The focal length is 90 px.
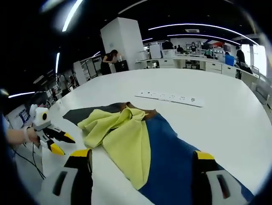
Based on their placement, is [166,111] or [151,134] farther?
[166,111]

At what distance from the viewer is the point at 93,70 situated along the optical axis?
5.015 metres

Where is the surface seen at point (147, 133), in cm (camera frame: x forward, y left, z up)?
(21.7, -1.6, -5.9)

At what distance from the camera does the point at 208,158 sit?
2.69 inches

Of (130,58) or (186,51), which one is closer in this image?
(130,58)

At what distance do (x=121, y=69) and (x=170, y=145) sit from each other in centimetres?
263.0

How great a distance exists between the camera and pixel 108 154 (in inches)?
7.40

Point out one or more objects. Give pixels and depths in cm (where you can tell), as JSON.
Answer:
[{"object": "long power strip", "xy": [170, 97], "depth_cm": 34.5}, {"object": "white bench", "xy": [238, 115]}]

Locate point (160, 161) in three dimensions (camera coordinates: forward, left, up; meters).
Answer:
(0.152, -0.037, -0.100)

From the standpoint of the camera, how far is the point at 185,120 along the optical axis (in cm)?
23.1

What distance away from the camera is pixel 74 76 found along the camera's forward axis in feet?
13.451

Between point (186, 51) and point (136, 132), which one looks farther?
point (186, 51)

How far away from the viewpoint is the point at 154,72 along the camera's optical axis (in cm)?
76.6

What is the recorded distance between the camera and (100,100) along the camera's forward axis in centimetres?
47.2

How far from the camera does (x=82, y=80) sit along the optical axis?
4.629 meters

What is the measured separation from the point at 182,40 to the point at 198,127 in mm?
6200

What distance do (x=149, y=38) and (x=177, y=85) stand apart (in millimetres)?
5960

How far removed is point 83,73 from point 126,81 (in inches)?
222.80
